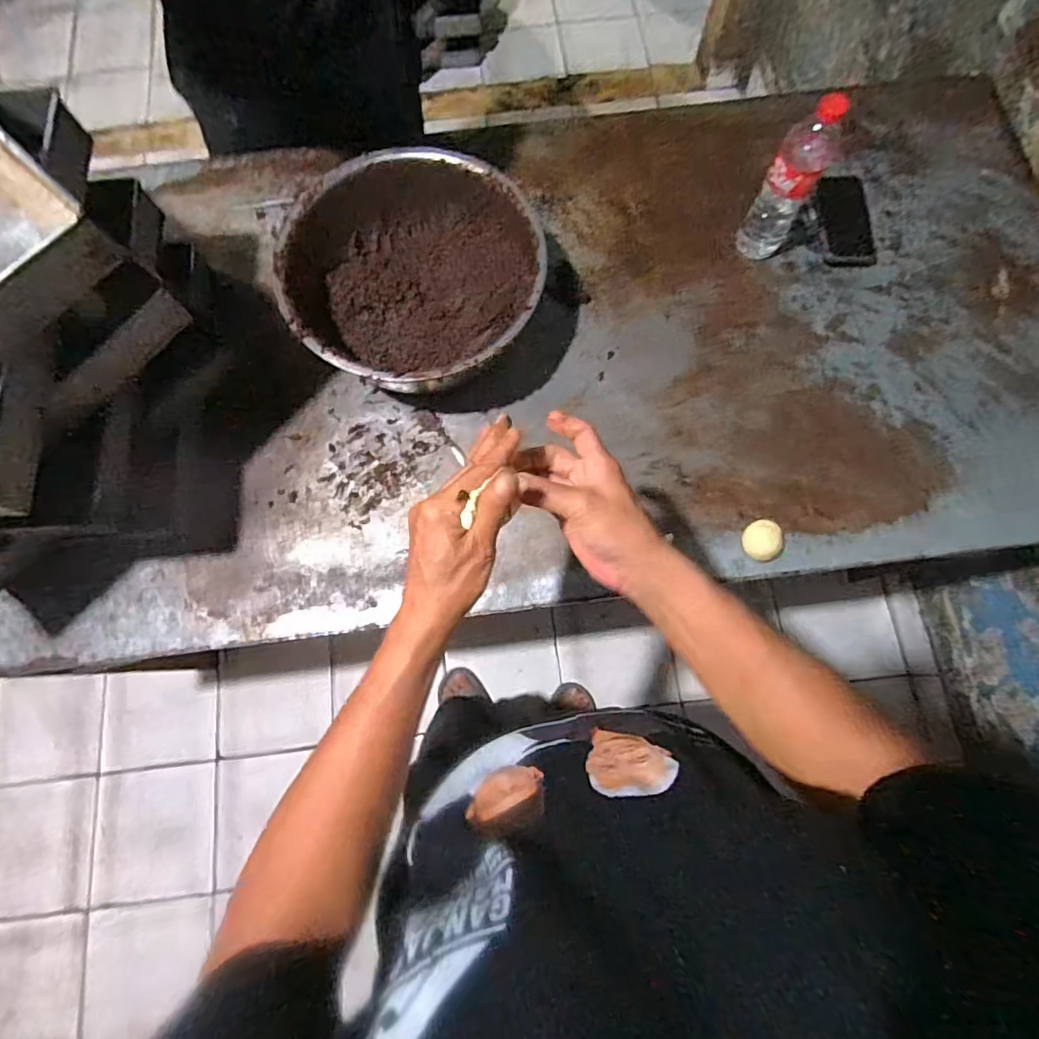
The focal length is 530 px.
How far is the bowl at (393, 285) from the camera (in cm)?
74.5
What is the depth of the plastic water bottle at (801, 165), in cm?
72.9
